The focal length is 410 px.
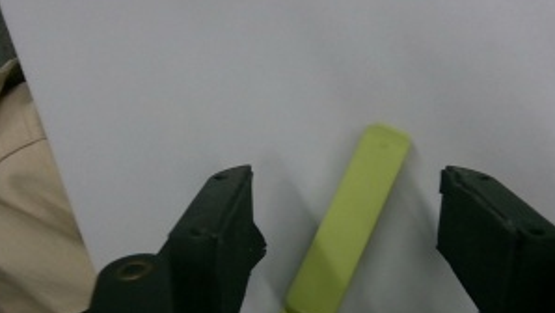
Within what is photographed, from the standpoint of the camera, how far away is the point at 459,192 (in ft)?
0.266

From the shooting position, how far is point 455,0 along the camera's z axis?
0.126 meters

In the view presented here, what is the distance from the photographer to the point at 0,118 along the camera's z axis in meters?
0.201

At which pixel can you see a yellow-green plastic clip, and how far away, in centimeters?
(341, 246), 10.8 centimeters

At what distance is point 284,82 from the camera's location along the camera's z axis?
130mm

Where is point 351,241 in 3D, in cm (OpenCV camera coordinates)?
(2.0, 2.3, 10.8)

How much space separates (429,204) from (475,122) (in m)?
0.029

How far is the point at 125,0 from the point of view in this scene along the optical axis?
0.491 feet

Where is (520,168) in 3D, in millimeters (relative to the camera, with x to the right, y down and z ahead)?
(70, 3, 109)

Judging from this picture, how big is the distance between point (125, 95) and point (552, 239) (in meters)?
0.127

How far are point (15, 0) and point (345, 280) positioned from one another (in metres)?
0.154

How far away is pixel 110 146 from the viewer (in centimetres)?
13.6

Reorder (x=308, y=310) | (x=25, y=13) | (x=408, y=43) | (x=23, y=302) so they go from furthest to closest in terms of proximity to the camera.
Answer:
(x=23, y=302), (x=25, y=13), (x=408, y=43), (x=308, y=310)

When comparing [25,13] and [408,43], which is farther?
[25,13]

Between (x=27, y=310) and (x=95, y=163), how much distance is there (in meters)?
0.088

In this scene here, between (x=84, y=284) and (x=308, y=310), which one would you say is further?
(x=84, y=284)

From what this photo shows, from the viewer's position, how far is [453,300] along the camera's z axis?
0.104m

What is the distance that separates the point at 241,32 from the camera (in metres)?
0.138
